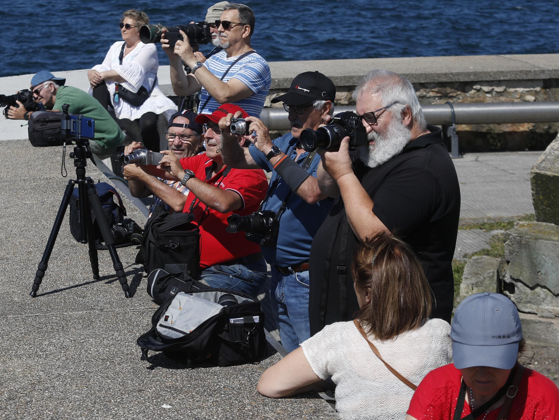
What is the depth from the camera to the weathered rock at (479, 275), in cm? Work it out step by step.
Opposite edges: (499, 259), (460, 300)
Actual size across the view ≈ 39.4 cm
Size in the image = sqrt((499 - 460)^2 + (300 - 259)^2) = 57 px
Focal length ≈ 1410 px
Depth = focal length * actual size / size in the image = 1410 * 39.4 / 57 = 974.6 cm
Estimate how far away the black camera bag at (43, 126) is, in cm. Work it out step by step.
Opposite edges: (45, 111), (45, 146)
Actual size across the view ≈ 22.6 cm
Size in the image = 146 - 111 = 35 px
Depth = focal length * actual size / size in the image = 1410 * 22.6 / 35 = 910.5 cm
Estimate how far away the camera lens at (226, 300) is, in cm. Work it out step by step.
Opposite edges: (218, 298), (238, 303)
Actual size across the view ≈ 9.6 cm
Size in the image = sqrt((238 - 218)^2 + (303 - 298)^2) = 21 px
Depth = focal length * actual size / size in the image = 1410 * 9.6 / 21 = 644.6 cm
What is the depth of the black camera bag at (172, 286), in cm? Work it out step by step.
Opposite edges: (156, 303), (208, 285)
Actual size across the view ≈ 29.6 cm
Size in the image = sqrt((208 - 156)^2 + (303 - 285)^2) = 55 px
Depth = focal length * actual size / size in the image = 1410 * 29.6 / 55 = 758.8 cm
